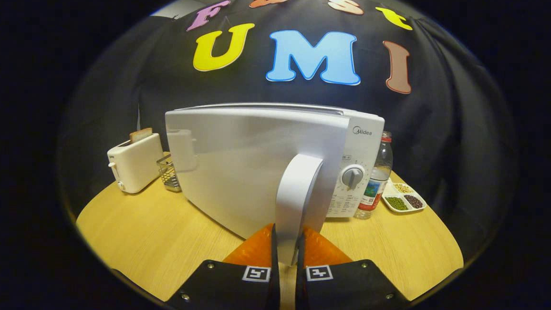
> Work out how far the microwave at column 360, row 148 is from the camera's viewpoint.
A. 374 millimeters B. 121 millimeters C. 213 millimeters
C
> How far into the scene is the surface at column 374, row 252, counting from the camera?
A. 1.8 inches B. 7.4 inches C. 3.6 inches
B
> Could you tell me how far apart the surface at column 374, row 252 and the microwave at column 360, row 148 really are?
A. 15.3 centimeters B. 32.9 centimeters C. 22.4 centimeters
C
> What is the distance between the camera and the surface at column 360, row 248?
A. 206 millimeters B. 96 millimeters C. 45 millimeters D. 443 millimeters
A
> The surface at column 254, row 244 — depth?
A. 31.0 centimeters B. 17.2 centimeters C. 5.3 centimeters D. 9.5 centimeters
D
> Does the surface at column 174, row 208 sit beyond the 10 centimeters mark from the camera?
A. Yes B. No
A
